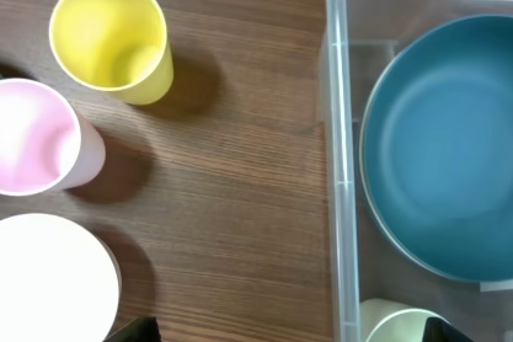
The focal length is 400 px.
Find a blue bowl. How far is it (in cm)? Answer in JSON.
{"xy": [487, 145], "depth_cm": 35.3}
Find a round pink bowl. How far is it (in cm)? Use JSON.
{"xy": [28, 145], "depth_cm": 31.8}
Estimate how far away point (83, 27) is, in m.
0.292
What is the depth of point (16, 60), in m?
0.340
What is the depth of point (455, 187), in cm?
35.4
